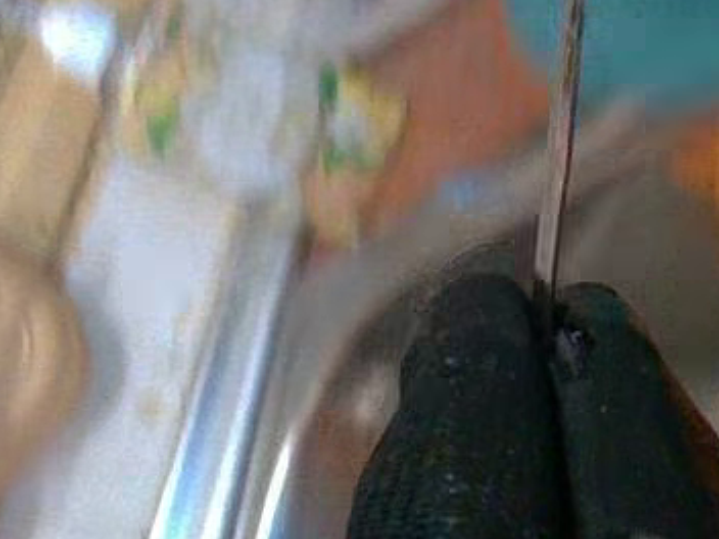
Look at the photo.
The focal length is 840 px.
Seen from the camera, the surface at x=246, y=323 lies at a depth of 42.8 centimeters.
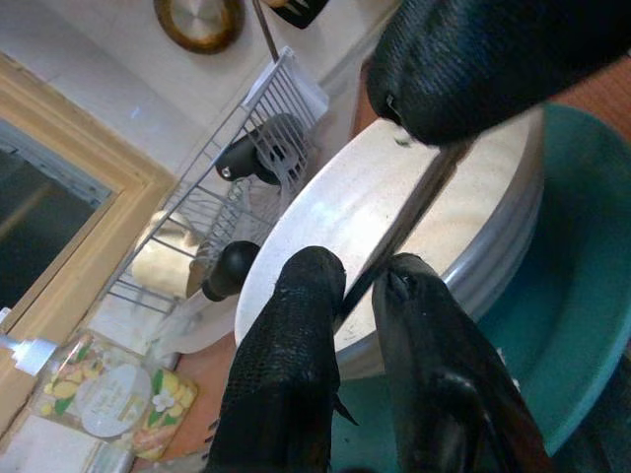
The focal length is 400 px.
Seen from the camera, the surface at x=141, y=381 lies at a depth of 35.8 centimeters.
